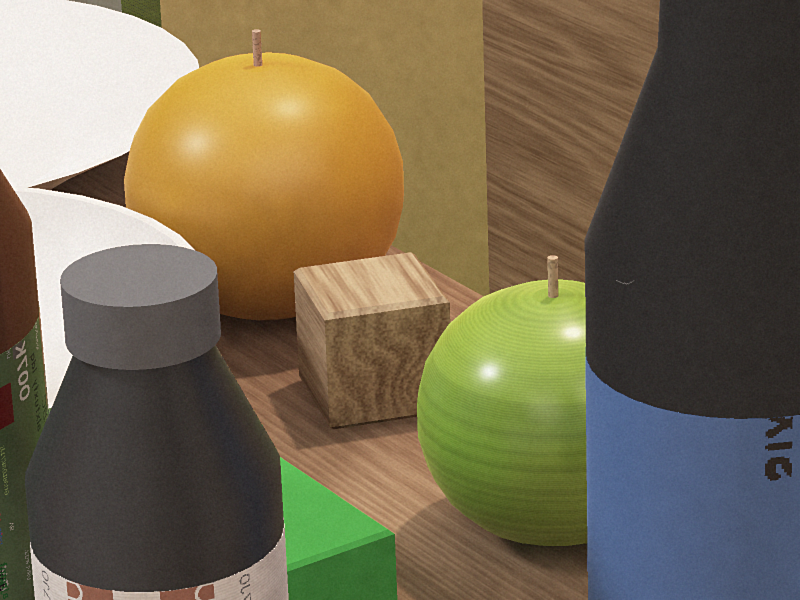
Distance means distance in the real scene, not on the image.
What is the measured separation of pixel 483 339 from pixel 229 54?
1500 mm

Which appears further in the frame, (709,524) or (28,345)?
(28,345)

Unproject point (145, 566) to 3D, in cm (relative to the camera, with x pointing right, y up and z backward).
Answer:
(-4.8, -5.1, -60.2)

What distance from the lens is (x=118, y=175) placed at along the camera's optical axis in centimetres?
102.4

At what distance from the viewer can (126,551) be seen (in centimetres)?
60.1

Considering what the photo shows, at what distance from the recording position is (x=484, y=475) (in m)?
0.76

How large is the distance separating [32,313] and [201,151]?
24.1cm

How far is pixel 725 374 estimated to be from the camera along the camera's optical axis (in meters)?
0.58

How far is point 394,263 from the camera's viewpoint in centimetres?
86.4

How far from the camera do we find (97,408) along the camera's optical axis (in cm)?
60.1

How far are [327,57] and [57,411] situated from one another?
5.019 ft

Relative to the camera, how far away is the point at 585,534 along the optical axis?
2.513 feet

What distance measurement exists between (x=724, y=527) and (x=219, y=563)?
9.6cm

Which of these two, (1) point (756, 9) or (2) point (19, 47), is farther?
(2) point (19, 47)

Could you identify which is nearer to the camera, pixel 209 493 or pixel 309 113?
pixel 209 493

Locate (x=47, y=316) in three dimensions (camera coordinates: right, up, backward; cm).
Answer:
(-9.9, -0.5, -89.0)

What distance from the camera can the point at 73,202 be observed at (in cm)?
89.7
